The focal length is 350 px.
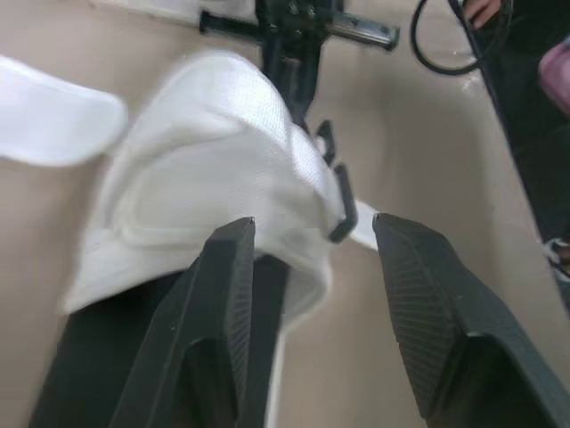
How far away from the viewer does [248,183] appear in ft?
0.389

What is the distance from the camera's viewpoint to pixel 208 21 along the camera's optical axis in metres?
0.232

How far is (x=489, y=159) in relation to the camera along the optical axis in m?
0.257

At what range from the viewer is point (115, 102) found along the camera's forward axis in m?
0.219

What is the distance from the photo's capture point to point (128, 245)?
11.4 centimetres

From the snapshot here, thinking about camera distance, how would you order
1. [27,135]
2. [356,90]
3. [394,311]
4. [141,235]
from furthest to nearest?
[356,90] → [27,135] → [141,235] → [394,311]

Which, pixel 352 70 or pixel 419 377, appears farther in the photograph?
pixel 352 70

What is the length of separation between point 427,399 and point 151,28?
0.995ft

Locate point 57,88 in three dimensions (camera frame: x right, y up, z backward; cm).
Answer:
(-14.3, 7.7, -21.8)

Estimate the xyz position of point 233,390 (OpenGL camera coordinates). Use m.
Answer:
(-0.009, -0.032, -0.063)

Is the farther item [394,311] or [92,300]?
[92,300]

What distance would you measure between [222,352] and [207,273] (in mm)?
16

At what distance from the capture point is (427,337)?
0.065 m

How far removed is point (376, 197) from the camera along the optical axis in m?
0.214

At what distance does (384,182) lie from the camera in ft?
0.729

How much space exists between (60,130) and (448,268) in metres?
0.216

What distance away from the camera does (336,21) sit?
0.638 ft

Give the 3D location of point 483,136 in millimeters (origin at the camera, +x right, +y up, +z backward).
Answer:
(154, 59, -272)

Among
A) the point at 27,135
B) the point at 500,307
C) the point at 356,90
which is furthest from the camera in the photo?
the point at 356,90

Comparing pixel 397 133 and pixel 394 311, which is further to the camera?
pixel 397 133

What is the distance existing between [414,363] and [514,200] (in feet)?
0.700

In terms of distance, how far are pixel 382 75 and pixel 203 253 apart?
0.891ft

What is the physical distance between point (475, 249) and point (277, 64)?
6.10 inches
